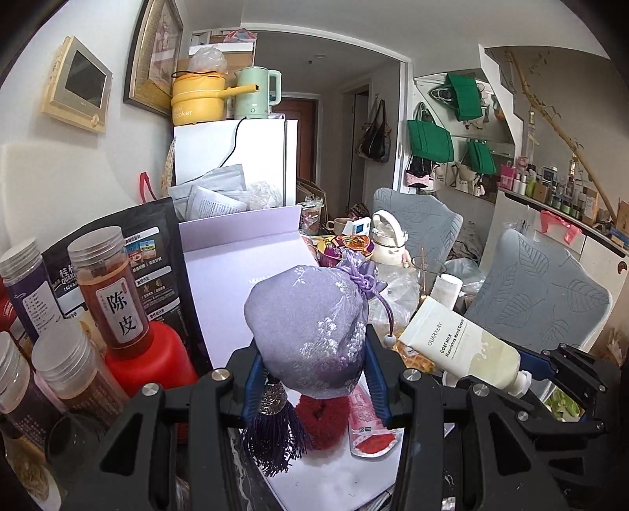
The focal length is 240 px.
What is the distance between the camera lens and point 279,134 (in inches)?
34.64

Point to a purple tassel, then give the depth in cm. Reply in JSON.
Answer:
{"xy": [274, 436], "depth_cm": 10.9}

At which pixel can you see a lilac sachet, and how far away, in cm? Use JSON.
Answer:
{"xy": [310, 326], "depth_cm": 9.4}

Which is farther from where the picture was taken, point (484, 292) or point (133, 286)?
point (484, 292)

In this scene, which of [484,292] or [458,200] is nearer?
[484,292]

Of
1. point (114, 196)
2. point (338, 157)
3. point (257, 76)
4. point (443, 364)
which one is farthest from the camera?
point (338, 157)

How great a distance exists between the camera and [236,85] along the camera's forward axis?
784mm

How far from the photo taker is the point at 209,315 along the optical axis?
323 mm

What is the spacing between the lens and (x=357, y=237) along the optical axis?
1.995 feet

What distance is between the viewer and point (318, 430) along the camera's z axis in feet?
0.759

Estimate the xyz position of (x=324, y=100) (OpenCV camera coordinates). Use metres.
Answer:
(0.174, -2.588, 3.129)

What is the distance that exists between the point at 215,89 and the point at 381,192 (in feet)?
2.605

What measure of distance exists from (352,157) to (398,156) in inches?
49.50

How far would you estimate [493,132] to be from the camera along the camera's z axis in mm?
1841

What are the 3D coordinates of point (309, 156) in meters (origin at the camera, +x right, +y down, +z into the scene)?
(-0.068, -1.800, 3.670)

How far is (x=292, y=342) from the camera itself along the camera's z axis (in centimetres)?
9.0

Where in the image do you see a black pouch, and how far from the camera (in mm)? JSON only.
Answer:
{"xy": [156, 226], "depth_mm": 264}

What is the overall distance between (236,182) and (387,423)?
55.4 cm

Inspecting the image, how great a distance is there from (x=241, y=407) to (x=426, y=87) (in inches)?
95.66

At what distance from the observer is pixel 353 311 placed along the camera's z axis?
103mm
